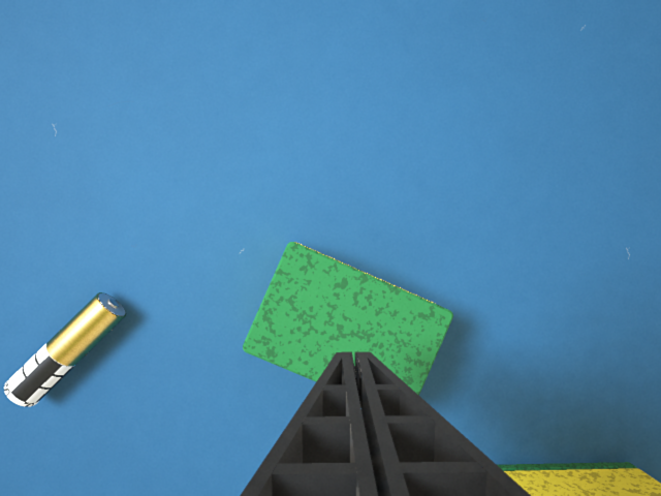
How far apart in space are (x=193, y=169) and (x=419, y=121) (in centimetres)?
12.9

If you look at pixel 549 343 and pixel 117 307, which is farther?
pixel 549 343

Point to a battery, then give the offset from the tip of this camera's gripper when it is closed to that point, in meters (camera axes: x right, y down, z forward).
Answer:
[64, 350], offset (-0.141, 0.011, 0.065)

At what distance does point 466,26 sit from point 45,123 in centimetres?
23.8

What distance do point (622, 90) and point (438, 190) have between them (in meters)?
0.12

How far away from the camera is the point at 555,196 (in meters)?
0.25

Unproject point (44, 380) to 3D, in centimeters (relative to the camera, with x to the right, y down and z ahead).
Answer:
(-14.4, 6.7, 21.2)

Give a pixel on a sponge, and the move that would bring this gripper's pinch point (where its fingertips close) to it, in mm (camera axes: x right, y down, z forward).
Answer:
(343, 318), offset (-2, -7, 53)

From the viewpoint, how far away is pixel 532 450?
9.74 inches

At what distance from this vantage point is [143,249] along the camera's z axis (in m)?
0.23

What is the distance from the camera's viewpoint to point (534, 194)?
0.803ft

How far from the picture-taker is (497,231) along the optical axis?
0.800 ft

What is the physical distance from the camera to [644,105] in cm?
24.9

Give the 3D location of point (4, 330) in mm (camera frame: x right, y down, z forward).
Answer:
(-175, 44, 226)

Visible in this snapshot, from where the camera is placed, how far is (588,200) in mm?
247

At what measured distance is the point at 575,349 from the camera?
248 millimetres

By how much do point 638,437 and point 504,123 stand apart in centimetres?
20.1
